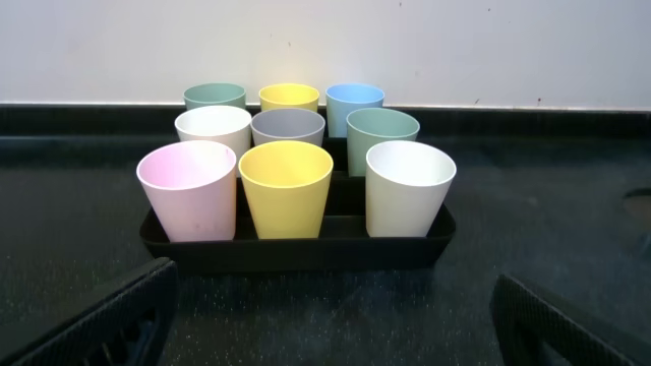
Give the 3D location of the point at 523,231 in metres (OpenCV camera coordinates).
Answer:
(0.223, 0.052, 0.358)

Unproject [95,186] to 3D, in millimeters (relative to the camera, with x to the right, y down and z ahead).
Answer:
(-270, 3, 393)

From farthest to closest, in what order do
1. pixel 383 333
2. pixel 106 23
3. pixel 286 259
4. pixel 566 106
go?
pixel 566 106
pixel 106 23
pixel 286 259
pixel 383 333

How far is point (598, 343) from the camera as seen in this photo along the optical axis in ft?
0.20

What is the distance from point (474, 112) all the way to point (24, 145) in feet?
2.26

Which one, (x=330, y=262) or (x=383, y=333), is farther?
(x=330, y=262)

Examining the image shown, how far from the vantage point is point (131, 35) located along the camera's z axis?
1.532ft

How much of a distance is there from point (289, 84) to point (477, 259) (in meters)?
0.34

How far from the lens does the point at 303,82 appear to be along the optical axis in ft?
1.70

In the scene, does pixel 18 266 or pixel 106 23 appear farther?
pixel 106 23

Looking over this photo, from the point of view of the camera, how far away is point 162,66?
0.49m

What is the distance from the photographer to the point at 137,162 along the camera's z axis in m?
0.45

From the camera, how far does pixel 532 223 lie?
1.219 ft

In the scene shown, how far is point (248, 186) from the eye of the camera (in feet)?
0.86

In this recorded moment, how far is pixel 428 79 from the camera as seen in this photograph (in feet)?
1.72

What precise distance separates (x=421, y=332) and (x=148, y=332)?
8.66 inches

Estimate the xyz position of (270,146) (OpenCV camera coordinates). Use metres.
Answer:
(-0.046, -0.034, 0.305)

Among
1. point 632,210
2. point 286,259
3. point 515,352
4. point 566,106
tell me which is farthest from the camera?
point 566,106

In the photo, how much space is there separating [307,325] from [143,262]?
162 mm

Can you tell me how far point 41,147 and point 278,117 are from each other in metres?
0.36

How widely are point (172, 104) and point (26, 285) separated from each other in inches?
12.87

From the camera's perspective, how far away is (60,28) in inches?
18.03

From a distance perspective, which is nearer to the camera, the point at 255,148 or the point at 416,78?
the point at 255,148
